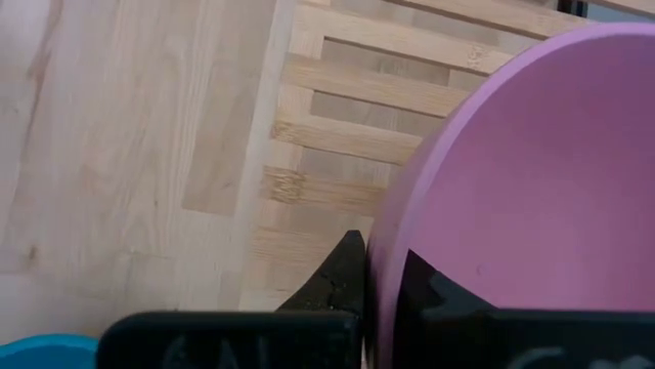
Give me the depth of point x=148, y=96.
30.4 centimetres

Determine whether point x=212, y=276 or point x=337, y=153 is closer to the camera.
point x=337, y=153

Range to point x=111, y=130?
29.8 centimetres

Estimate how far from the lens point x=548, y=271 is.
13.7 centimetres

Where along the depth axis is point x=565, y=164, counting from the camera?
12.8 centimetres

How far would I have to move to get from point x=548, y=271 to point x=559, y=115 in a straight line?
6.5 centimetres

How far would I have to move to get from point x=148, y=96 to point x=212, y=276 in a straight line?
17.6 centimetres

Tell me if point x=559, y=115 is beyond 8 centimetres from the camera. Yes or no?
yes

